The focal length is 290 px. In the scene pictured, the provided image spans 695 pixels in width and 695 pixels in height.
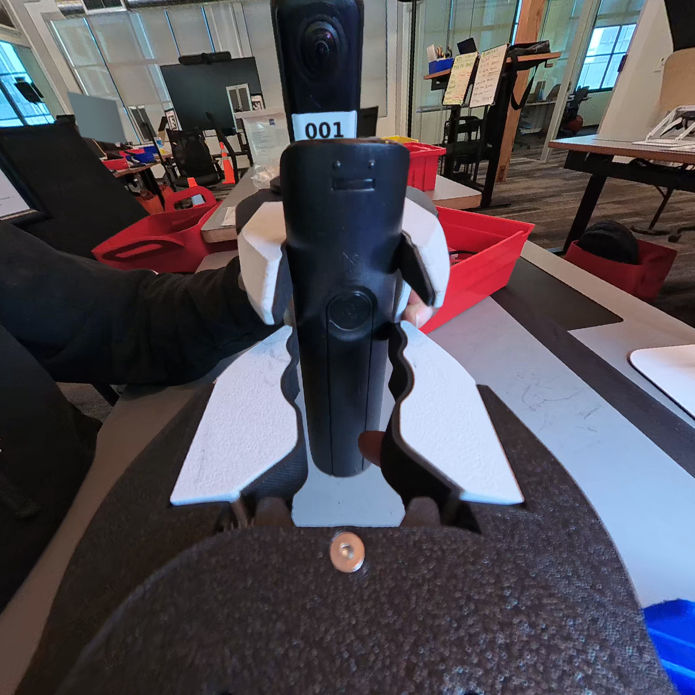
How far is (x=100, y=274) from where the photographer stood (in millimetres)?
328

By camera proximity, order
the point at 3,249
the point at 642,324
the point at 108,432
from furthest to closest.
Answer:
the point at 642,324 > the point at 108,432 > the point at 3,249

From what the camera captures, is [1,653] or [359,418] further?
[1,653]

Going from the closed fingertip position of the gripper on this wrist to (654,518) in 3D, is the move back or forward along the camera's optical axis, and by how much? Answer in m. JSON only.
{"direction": "forward", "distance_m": 0.080}

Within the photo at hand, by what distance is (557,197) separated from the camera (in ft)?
10.982

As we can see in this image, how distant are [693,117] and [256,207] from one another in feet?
7.470

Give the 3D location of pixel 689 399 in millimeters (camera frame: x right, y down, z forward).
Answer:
(348, 53, 297)

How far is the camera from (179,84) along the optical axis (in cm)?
443.0

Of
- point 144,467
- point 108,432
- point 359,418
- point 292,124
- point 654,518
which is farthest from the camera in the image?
point 108,432

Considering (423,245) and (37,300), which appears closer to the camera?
(423,245)

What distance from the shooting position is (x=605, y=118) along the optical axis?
3728 millimetres

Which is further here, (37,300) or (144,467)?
(37,300)

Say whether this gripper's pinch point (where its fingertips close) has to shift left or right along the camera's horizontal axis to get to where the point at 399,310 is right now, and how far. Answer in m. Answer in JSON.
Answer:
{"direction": "right", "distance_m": 0.027}

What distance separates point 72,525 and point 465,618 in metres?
0.357

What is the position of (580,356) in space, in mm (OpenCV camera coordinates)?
(290, 11, 363)

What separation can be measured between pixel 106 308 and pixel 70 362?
7.1cm

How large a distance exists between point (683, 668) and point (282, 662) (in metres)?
0.206

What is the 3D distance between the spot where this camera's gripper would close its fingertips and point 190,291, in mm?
262

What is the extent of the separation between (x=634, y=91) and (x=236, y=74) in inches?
214.02

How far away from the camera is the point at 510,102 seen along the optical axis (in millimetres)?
2660

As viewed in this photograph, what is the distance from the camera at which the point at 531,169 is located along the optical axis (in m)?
4.594

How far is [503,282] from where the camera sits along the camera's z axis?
1.615 feet

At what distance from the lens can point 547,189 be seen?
3.662 metres

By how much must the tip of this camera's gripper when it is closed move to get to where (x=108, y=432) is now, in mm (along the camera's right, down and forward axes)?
(-274, 107, 191)

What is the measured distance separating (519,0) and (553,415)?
24.453ft

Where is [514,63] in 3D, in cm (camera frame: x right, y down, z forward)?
(137.7, -234.5, 240.8)

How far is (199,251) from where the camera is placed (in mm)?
772
